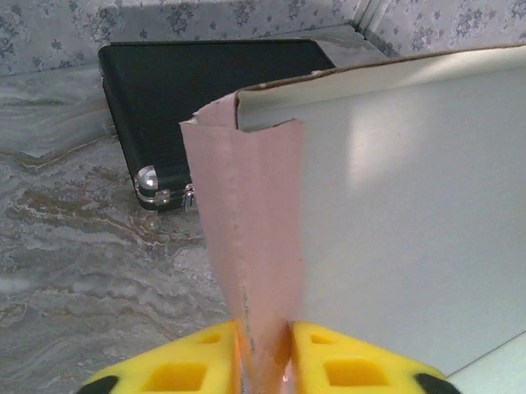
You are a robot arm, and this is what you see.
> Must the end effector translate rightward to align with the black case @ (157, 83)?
No.
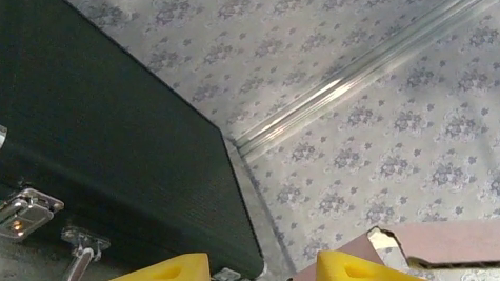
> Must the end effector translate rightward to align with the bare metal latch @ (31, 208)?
No.
